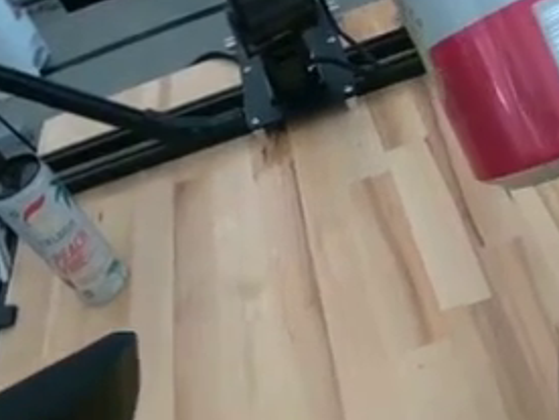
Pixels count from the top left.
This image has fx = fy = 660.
pixel x=422, y=163 camera depth:
63.3 centimetres
dist pixel x=306, y=138 to pixel x=393, y=378:
31.0 centimetres
extra depth of pixel x=250, y=210 over pixel x=393, y=378:
18.1 centimetres
greater camera distance (pixel x=75, y=19, pixel x=221, y=268):
Pixel x=75, y=19
depth of pixel x=306, y=138:
71.4 centimetres
depth at pixel x=513, y=210:
55.9 centimetres
